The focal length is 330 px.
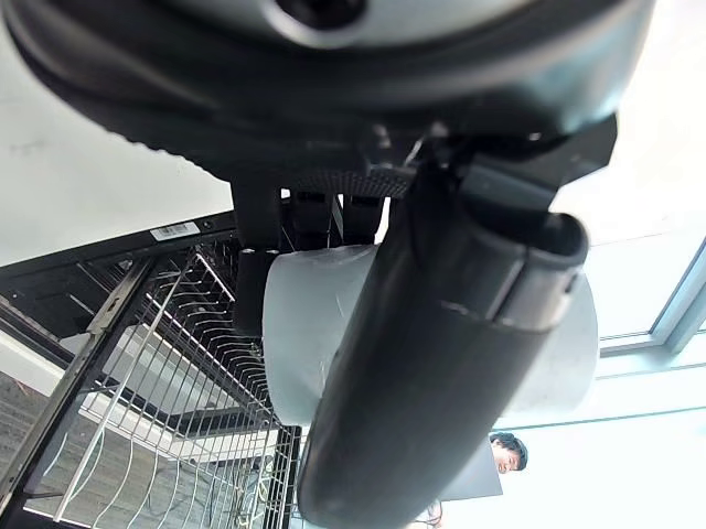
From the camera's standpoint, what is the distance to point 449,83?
4.4 centimetres

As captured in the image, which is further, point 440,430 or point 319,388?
point 319,388

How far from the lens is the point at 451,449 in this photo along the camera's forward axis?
0.066 metres

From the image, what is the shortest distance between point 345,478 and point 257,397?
0.743 meters

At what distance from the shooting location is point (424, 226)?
5.5 cm

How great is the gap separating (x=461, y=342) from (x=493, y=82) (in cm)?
3.8

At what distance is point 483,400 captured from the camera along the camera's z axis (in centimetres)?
6.1

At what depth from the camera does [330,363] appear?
97 mm

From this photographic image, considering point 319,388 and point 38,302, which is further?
point 38,302

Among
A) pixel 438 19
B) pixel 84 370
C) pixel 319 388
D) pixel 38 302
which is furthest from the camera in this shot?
pixel 38 302

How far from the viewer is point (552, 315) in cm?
5.7

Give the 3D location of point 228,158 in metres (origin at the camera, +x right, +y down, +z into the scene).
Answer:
(-0.023, -0.020, 0.057)

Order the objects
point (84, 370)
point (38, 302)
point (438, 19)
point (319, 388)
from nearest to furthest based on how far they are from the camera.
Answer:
1. point (438, 19)
2. point (319, 388)
3. point (84, 370)
4. point (38, 302)

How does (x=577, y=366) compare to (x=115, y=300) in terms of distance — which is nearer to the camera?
(x=577, y=366)

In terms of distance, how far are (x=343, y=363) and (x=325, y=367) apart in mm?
32

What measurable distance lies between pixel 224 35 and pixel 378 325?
4.7 cm

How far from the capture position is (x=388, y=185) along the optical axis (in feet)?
0.315

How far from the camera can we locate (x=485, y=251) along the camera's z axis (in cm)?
5.0

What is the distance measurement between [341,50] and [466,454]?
0.240ft

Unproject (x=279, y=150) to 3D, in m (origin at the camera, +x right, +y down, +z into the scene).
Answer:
(-0.014, -0.020, 0.053)

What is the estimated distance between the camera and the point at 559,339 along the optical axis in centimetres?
9.9

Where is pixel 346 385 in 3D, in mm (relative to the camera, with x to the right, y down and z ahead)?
(-4, 22, 67)

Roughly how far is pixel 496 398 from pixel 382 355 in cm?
2.3
